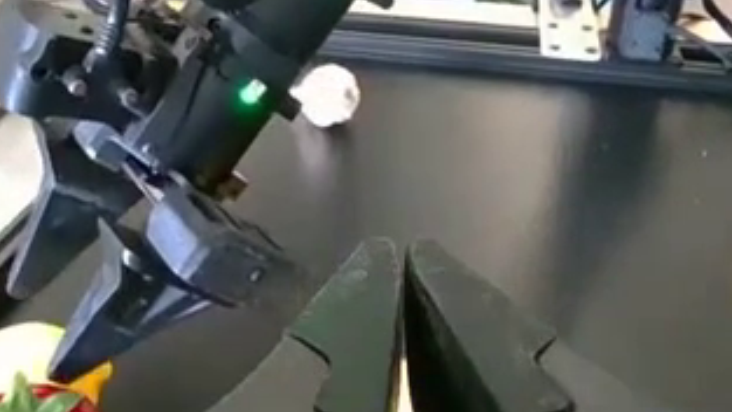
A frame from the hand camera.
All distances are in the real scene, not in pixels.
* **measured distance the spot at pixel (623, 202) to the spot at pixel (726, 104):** 7.2 inches
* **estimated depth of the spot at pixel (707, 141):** 21.6 inches
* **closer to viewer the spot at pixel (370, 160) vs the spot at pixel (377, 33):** the spot at pixel (370, 160)
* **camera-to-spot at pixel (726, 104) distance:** 23.6 inches
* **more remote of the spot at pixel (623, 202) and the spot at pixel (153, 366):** the spot at pixel (623, 202)
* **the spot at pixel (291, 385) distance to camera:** 2.6 inches
